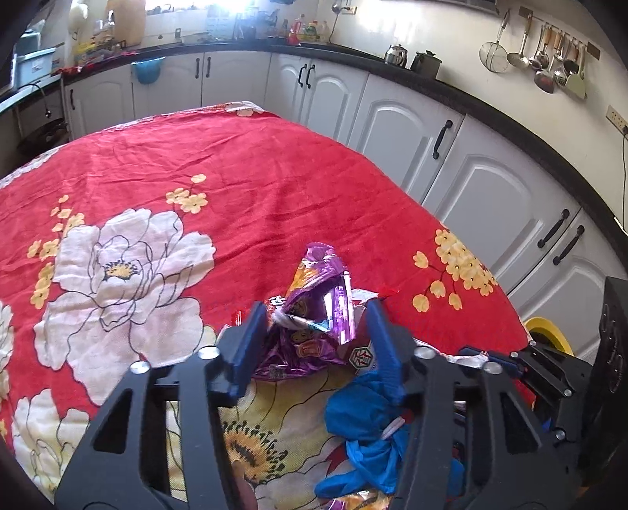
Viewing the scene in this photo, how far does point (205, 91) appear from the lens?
107.8cm

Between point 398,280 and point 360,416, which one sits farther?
point 398,280

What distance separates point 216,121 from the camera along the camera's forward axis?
1.161 feet

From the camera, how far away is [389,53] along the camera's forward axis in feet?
2.69

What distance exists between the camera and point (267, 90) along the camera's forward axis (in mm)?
1277

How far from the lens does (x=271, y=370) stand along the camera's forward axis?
11.3 cm

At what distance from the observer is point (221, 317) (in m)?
0.14

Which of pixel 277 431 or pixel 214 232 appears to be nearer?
pixel 277 431

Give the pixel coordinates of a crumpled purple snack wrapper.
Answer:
(314,314)

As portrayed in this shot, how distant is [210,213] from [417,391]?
202 millimetres

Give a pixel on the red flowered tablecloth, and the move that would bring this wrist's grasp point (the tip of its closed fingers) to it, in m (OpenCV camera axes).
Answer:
[235, 176], offset (-0.084, -0.115, 0.114)

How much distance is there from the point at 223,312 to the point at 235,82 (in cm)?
149.4

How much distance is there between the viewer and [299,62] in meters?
0.95

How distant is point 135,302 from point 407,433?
0.590ft

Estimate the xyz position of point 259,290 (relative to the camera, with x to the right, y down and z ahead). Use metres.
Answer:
(-0.037, 0.028, 0.160)

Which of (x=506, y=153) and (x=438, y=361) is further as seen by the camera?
(x=506, y=153)

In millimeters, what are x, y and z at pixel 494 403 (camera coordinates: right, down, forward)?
(56, 48, 48)

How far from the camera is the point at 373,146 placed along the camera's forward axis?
80.1 centimetres

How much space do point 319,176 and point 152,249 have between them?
0.20 meters
